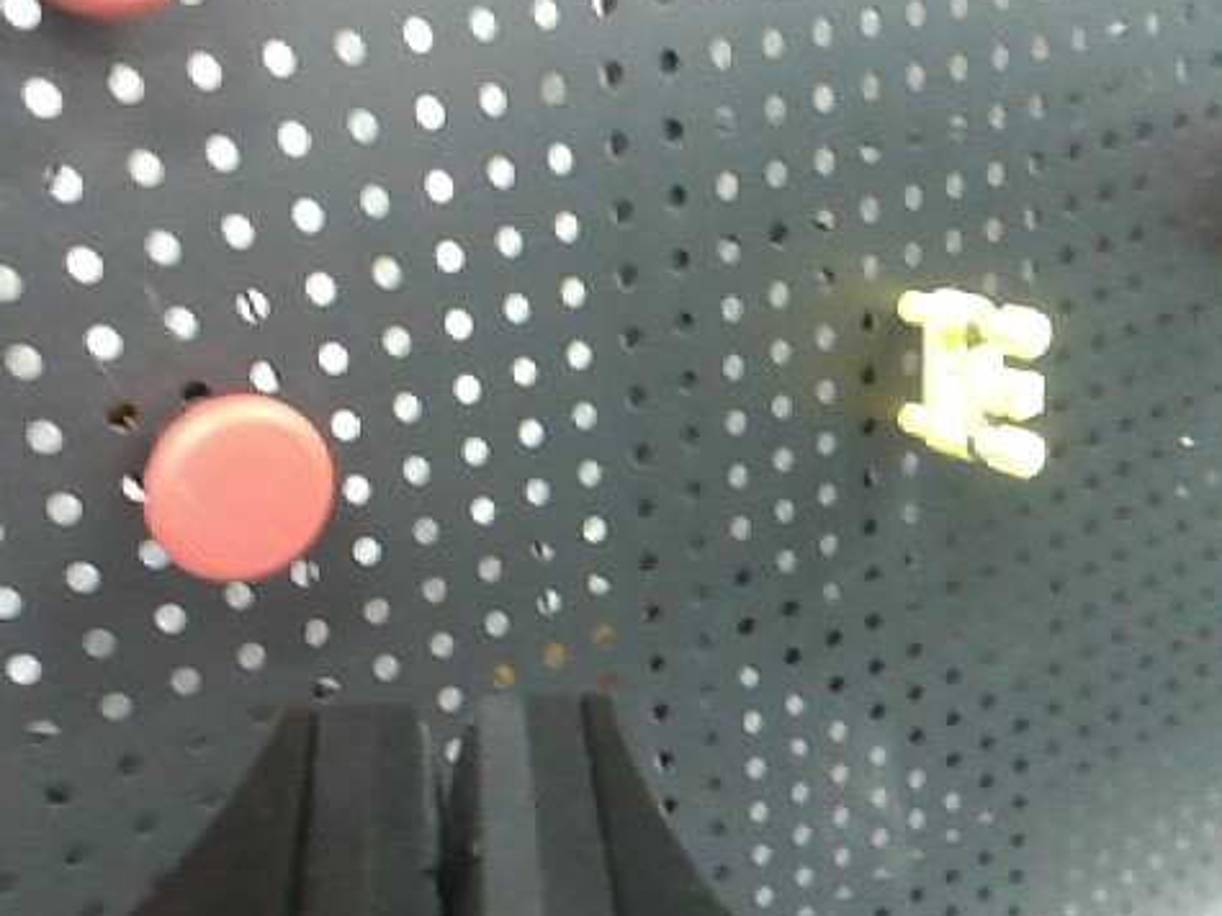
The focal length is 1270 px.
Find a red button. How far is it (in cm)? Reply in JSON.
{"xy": [243, 474], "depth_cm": 25.5}
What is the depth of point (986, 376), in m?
0.328
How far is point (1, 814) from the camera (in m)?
0.271
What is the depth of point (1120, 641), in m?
0.453
